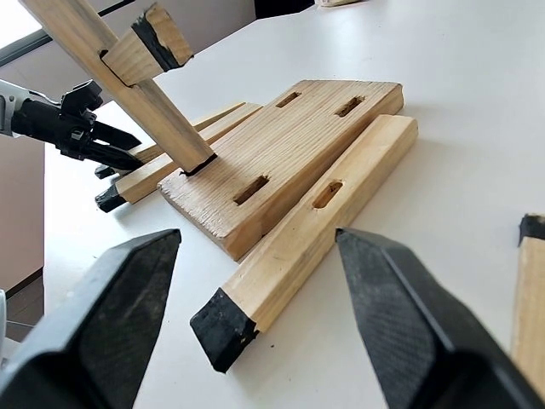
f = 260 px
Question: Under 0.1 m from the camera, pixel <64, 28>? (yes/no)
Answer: no

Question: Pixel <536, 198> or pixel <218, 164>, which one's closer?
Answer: pixel <536, 198>

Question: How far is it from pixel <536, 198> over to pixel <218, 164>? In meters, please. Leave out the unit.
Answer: 0.235

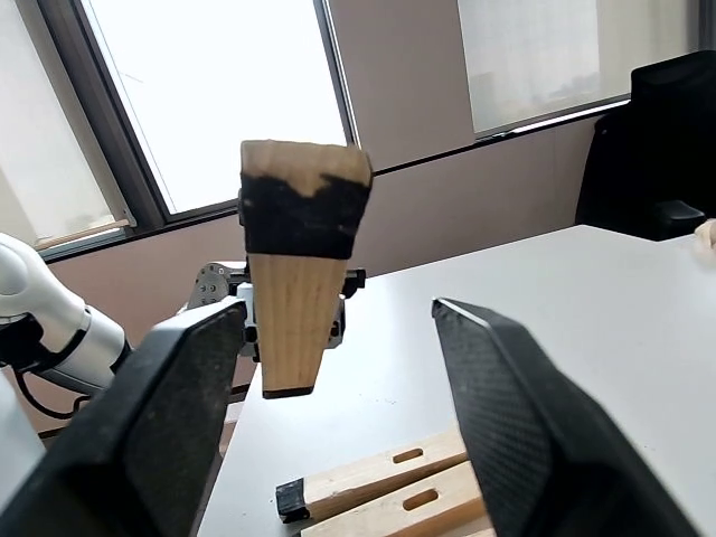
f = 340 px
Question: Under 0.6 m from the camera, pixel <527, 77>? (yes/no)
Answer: no

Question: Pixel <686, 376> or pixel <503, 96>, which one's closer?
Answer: pixel <686, 376>

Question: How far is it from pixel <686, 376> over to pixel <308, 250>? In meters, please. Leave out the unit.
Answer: 0.439

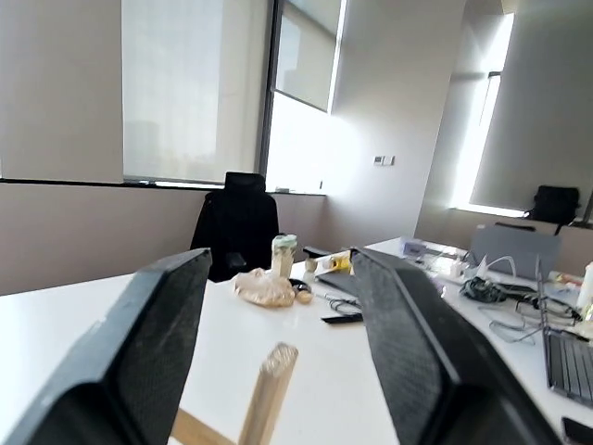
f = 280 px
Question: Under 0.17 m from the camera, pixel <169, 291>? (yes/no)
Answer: yes

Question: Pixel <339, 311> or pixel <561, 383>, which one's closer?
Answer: pixel <561, 383>

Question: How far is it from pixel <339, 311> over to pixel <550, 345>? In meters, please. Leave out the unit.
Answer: 0.495

